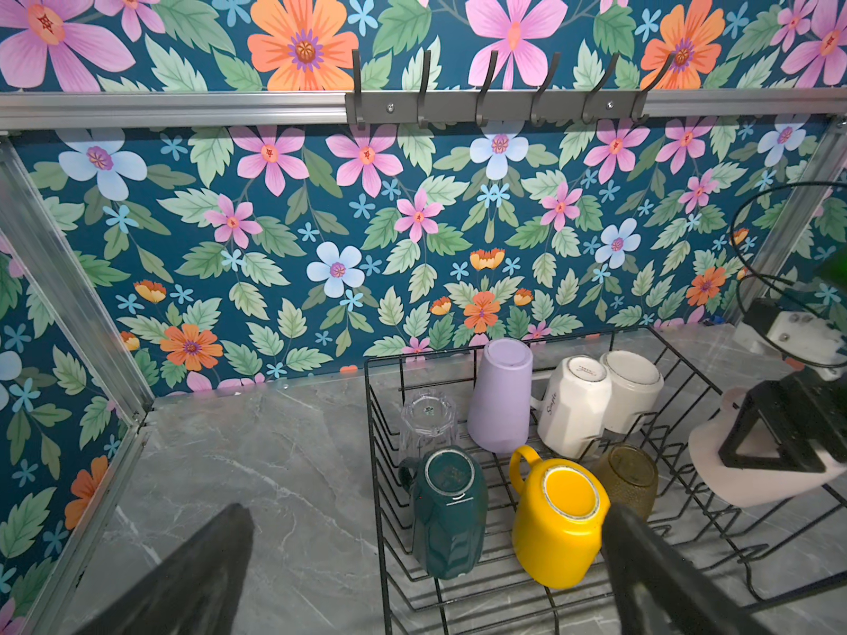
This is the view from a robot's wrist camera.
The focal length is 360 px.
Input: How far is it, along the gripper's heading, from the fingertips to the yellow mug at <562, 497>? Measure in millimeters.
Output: 164 millimeters
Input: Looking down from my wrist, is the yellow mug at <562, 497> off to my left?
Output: No
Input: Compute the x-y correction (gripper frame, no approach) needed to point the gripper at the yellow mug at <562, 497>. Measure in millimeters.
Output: Right: 123 millimeters, down: 201 millimeters
